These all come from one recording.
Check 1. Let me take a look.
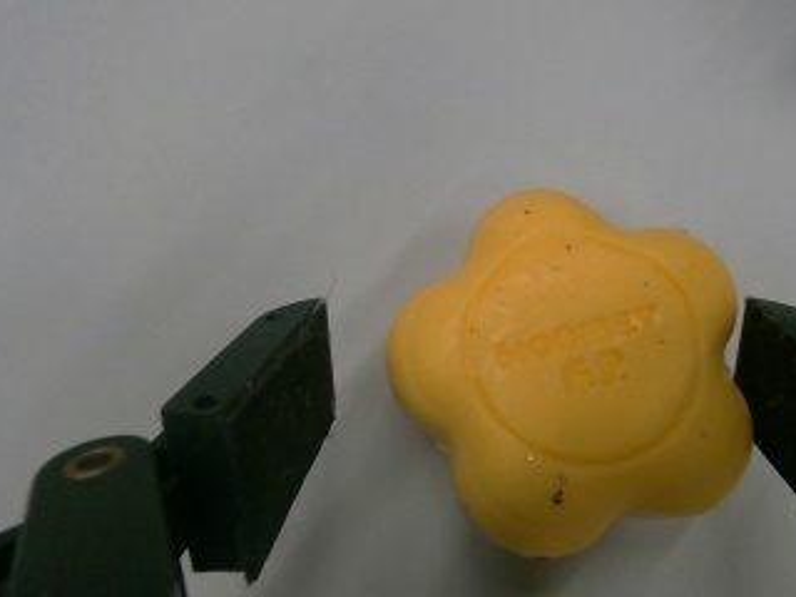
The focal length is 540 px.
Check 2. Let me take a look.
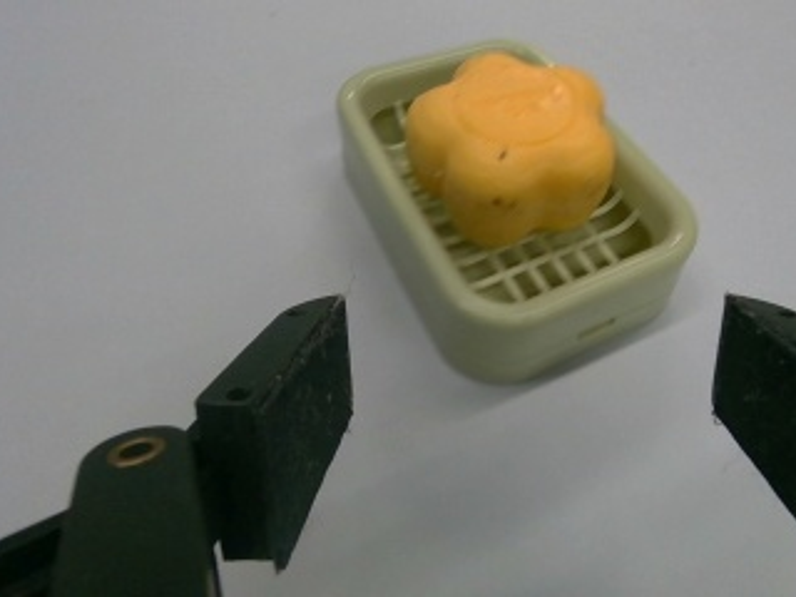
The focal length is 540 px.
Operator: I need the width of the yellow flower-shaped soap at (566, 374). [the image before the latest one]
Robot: Around 5.8 centimetres, I'd say.
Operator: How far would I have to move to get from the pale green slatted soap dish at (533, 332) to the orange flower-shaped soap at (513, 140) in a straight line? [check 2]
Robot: Approximately 5.4 centimetres.
